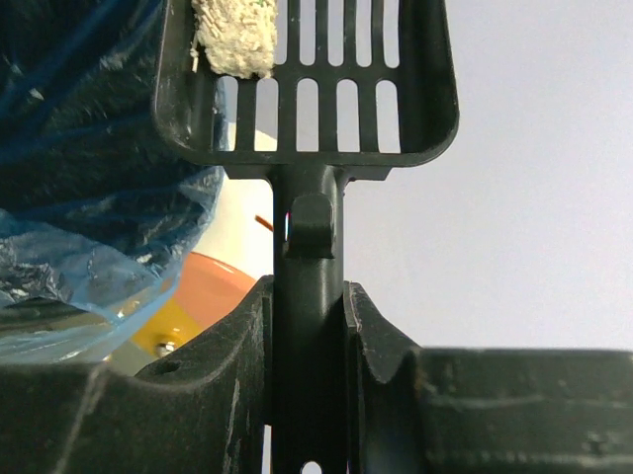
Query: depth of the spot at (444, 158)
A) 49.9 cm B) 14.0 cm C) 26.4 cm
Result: A
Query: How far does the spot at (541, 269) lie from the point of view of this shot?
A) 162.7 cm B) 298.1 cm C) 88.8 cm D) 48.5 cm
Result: D
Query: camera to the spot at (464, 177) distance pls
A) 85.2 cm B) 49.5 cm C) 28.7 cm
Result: B
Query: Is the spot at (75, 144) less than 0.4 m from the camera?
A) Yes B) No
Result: A
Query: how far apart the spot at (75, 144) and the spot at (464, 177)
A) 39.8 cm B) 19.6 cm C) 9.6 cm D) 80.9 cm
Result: A
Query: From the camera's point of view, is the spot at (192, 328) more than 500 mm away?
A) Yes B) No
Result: B
